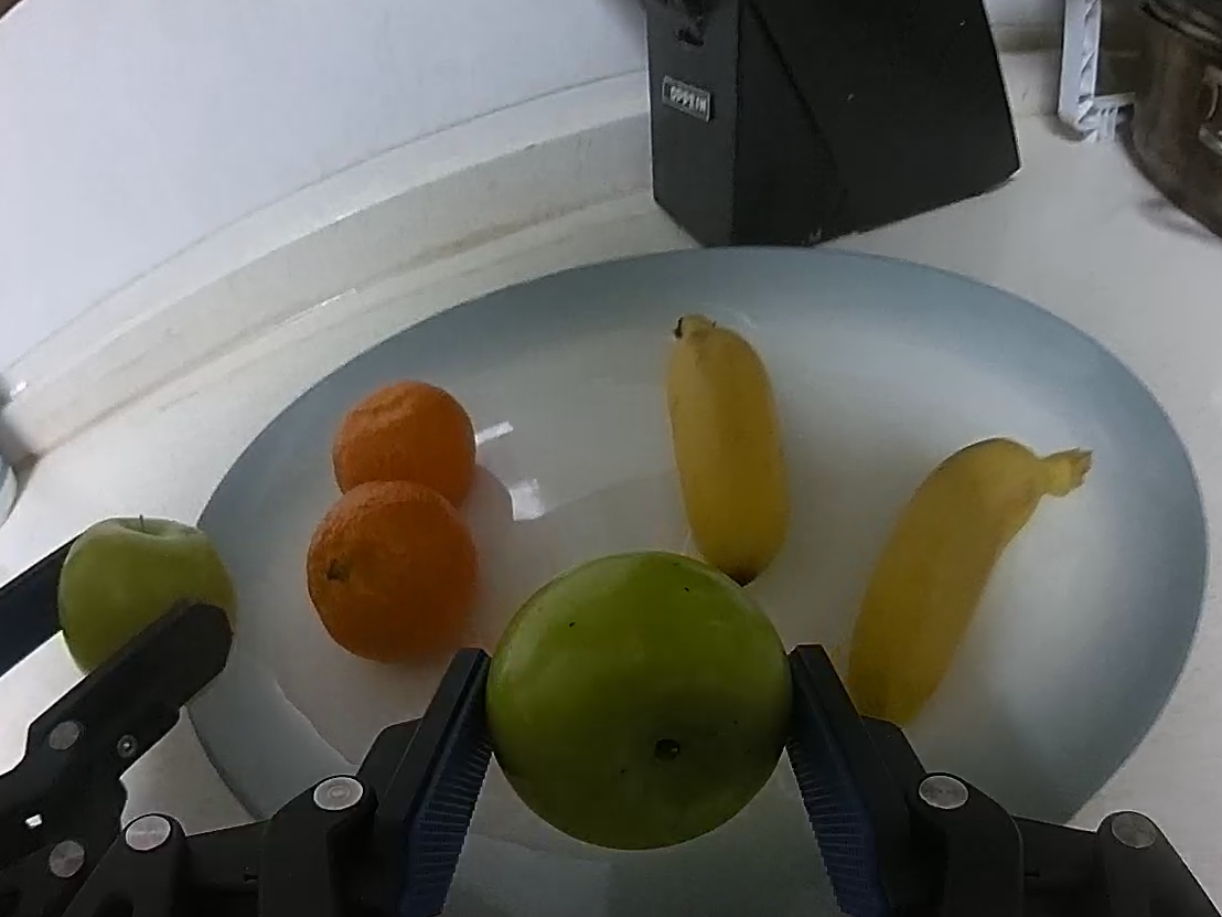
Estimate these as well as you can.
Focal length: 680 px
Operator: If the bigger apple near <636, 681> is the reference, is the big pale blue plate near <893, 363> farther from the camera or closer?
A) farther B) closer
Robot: A
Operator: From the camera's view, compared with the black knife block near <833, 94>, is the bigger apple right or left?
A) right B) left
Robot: B
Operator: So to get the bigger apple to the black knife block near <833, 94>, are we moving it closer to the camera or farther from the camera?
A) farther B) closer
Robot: A
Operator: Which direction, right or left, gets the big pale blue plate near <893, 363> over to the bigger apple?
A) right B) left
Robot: B
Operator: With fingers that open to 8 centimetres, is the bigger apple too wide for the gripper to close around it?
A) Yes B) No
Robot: B
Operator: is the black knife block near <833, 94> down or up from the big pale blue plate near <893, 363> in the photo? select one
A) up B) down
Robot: A
